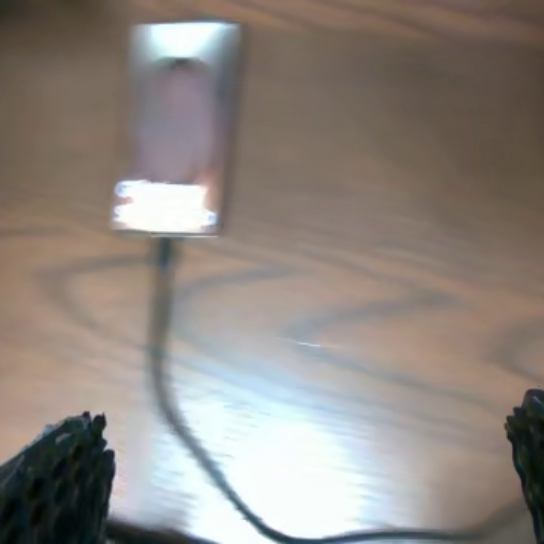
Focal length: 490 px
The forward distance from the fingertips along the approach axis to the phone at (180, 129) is 0.300 metres.
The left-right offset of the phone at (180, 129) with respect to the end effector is 0.084 metres left.
